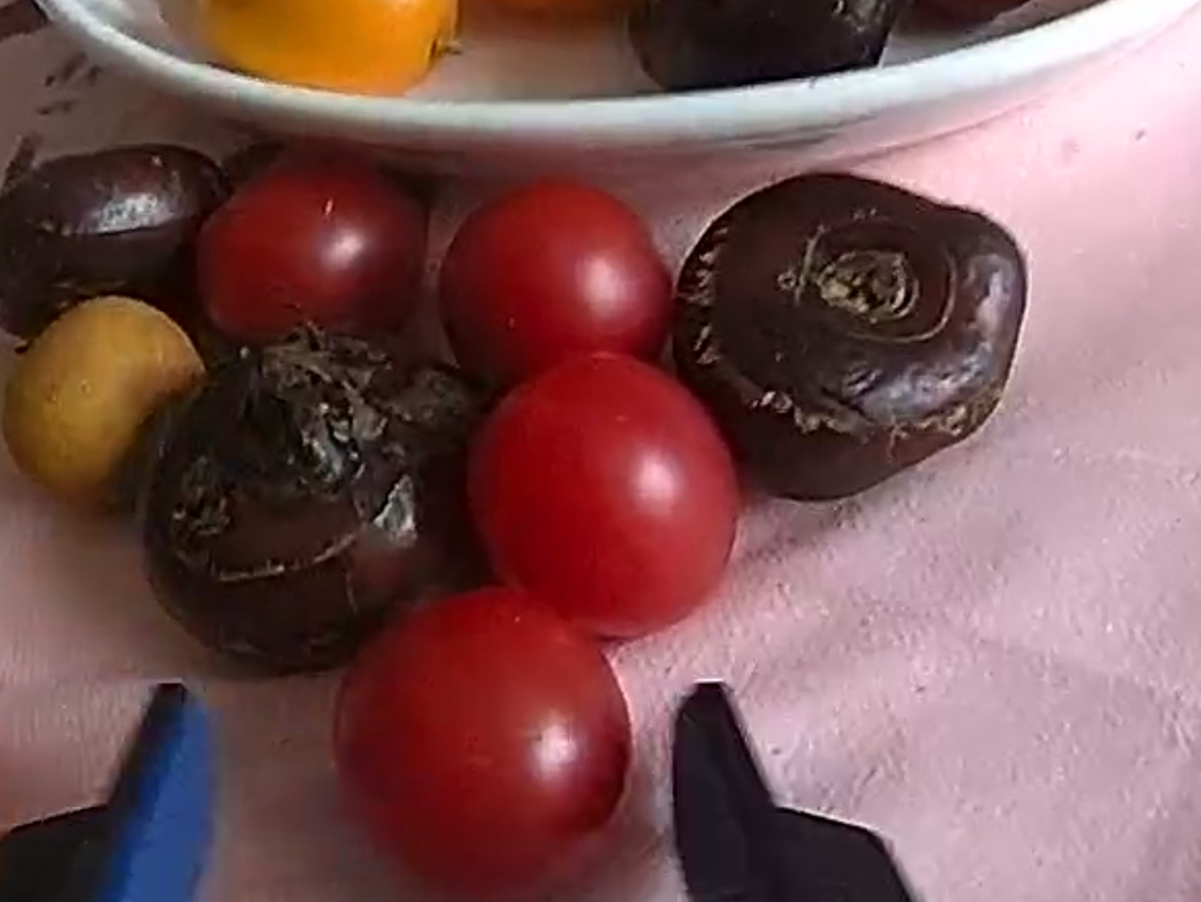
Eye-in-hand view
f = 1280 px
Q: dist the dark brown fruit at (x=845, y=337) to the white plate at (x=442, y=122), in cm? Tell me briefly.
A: Approximately 5.5 centimeters.
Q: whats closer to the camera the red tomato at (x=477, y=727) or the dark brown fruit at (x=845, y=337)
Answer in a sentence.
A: Pretty sure it's the red tomato.
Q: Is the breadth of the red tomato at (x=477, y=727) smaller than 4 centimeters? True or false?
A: True.
